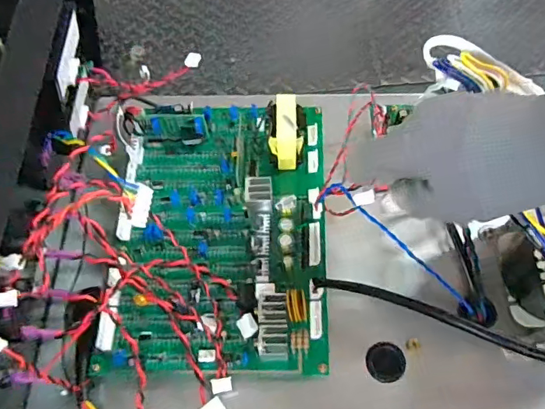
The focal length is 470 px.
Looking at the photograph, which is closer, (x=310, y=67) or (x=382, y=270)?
(x=382, y=270)

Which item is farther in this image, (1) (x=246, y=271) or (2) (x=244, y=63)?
(2) (x=244, y=63)

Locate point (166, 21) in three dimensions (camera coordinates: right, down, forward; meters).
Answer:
(-0.247, -0.430, 1.111)

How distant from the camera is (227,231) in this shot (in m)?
0.392

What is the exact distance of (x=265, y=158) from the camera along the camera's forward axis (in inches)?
16.44

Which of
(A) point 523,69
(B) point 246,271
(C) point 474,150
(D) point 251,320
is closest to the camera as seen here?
(C) point 474,150

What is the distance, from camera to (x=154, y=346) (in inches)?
14.03

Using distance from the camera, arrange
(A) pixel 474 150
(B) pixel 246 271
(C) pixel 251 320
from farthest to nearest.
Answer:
(B) pixel 246 271 > (C) pixel 251 320 > (A) pixel 474 150

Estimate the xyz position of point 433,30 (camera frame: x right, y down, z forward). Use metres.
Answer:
(0.377, -0.407, 1.076)

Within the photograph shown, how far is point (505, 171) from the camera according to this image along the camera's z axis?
235mm

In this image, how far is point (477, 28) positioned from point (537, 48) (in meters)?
0.149

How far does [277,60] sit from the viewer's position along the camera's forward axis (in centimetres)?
104.1

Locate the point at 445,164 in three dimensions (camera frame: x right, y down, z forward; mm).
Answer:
(96, -22, 256)

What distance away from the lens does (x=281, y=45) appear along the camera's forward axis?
3.490 feet

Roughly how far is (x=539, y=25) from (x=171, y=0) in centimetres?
88.1

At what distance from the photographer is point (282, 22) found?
109.4cm

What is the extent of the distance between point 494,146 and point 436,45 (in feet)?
0.719

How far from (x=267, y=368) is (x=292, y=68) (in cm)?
80.4

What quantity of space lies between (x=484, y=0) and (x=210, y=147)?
0.995m

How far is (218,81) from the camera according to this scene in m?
1.023

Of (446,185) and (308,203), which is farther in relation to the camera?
(308,203)

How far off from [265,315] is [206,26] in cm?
92.1

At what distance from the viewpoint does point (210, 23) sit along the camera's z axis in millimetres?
1100
